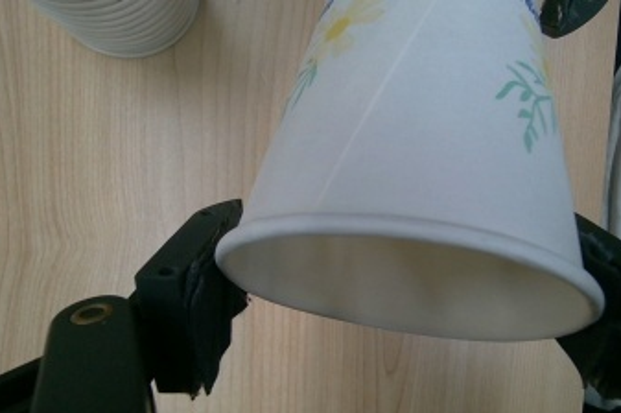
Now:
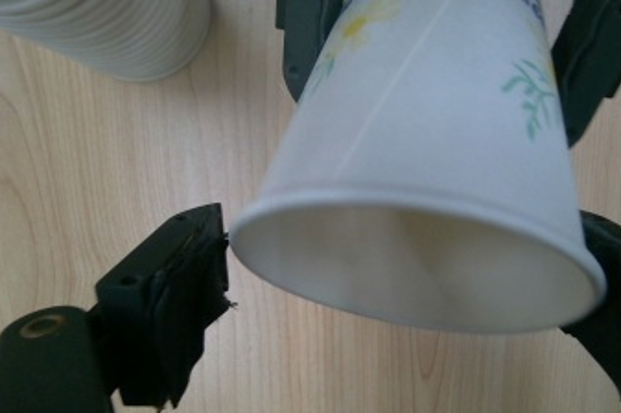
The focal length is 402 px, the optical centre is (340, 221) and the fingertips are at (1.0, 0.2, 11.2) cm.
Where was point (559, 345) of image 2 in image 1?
[519, 347]
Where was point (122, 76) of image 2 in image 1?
[105, 50]
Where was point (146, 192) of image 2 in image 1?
[118, 168]
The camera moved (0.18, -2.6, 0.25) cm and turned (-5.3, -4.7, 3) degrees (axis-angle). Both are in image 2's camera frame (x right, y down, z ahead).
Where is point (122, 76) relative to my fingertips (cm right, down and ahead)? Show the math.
In image 1: (105, 50)
Lens distortion: small
With the camera's turn undone = (105, 50) rotated by (5.3, 4.7, -3) degrees = (129, 25)
Shift in y = 25 - 76 = -51 px
Pixels from centre = 25 - 221 = -196 px
Depth = (focal length · move down - pixels from centre · move ahead) / shift = (402 · (-2.6) - (-196) · 0.25) / (-51) = (-1045.2 - (-49)) / (-51) = -996.2 / (-51) = 19.5 cm
Right of the camera ≈ -10.7 cm
Down from the camera ≈ -7.1 cm
Offset = (right, down, depth) - fingertips = (-10.7, -7.1, 19.5) - (1.0, 0.2, 11.2) = (-11.7, -7.3, 8.3) cm
Between the fingers? no
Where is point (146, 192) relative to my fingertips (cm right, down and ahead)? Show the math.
In image 1: (118, 168)
Lens distortion: small
With the camera's turn undone = (118, 168) rotated by (5.3, 4.7, -3) degrees = (153, 143)
Shift in y = 143 - 192 = -49 px
Pixels from centre = 143 - 221 = -78 px
Depth = (focal length · move down - pixels from centre · move ahead) / shift = (402 · (-2.6) - (-78) · 0.25) / (-49) = (-1045.2 - (-19.5)) / (-49) = -1025.7 / (-49) = 20.9 cm
Right of the camera = (x - centre x) · depth / focal length = (146 - 340) · 20.9 / 402 = -10.1 cm
Down from the camera = (y - centre y) · depth / focal length = (192 - 221) · 20.9 / 402 = -1.5 cm
Offset = (right, down, depth) - fingertips = (-10.1, -1.5, 20.9) - (1.0, 0.2, 11.2) = (-11.1, -1.7, 9.7) cm
Between the fingers? no
